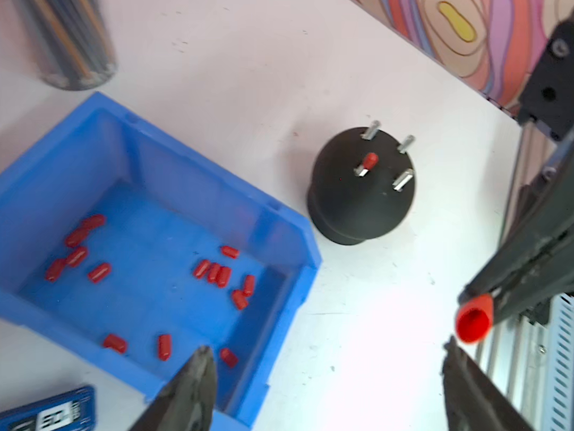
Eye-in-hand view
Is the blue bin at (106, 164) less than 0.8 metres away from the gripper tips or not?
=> Yes
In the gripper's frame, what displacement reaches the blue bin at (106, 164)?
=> 0.211 metres left, 0.066 metres down, 0.243 metres forward
